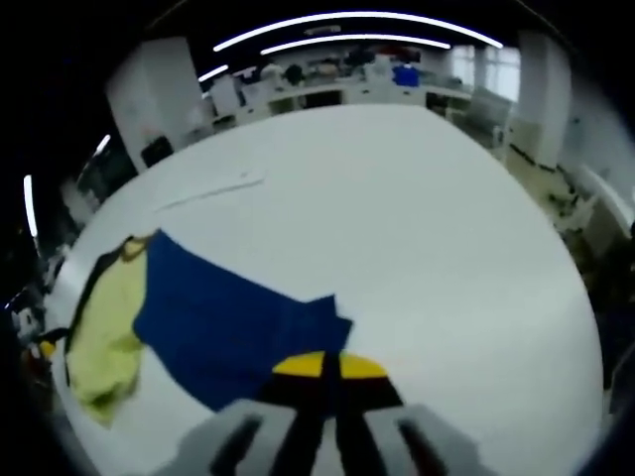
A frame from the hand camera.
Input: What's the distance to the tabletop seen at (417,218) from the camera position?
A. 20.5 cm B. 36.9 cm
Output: A. 20.5 cm
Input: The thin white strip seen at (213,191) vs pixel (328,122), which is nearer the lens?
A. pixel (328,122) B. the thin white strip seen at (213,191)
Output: B. the thin white strip seen at (213,191)
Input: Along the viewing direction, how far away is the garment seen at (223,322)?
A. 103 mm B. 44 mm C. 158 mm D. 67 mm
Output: C. 158 mm
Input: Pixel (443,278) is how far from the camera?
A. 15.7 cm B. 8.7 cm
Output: A. 15.7 cm
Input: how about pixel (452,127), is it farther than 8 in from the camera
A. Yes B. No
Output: A. Yes
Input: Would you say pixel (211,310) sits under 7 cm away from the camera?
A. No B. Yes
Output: A. No
